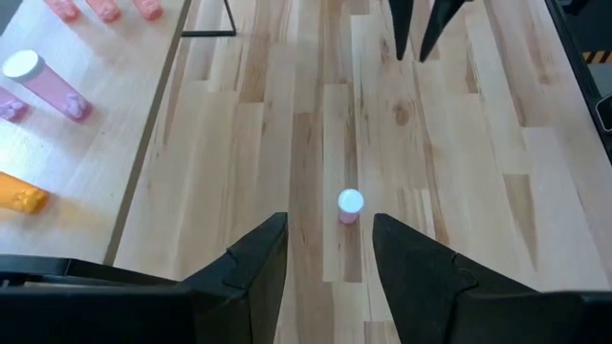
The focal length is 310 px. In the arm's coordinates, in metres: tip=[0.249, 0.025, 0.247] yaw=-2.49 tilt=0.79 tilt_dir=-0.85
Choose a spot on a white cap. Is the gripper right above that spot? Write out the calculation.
White cap: at (351, 199)
Spot straight below the gripper: (335, 290)
Gap right in the image ≈ 0.020 m
Gap up in the image ≈ 0.085 m
Image right, in the arm's axes = (cos(yaw), sin(yaw)) = (cos(-2.49), sin(-2.49)) = (-0.795, -0.606)
Image up, in the arm's axes = (-sin(yaw), cos(yaw)) = (0.606, -0.795)
Move = gap right × image right + gap up × image up = 0.020 × (-0.795, -0.606) + 0.085 × (0.606, -0.795) = (0.036, -0.080) m
Target = tip + move = (0.249, 0.025) + (0.036, -0.080) = (0.285, -0.055) m
Length of the move = √(0.036² + (-0.080)²) = 0.088 m
Lined up (within 0.02 m)? 0.088 ≥ 0.02, so no
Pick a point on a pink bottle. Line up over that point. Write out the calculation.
Pink bottle: at (32, 75)
Spot straight below the gripper: (335, 290)
Gap right in the image ≈ -0.246 m
Gap up in the image ≈ 0.155 m
Image right, in the arm's axes = (cos(yaw), sin(yaw)) = (cos(-2.49), sin(-2.49)) = (-0.795, -0.606)
Image up, in the arm's axes = (-sin(yaw), cos(yaw)) = (0.606, -0.795)
Move = gap right × image right + gap up × image up = -0.246 × (-0.795, -0.606) + 0.155 × (0.606, -0.795) = (0.289, 0.026) m
Target = tip + move = (0.249, 0.025) + (0.289, 0.026) = (0.538, 0.051) m
Length of the move = √(0.289² + 0.026²) = 0.290 m
Already lined up (within 0.02 m)? 0.290 ≥ 0.02, so no
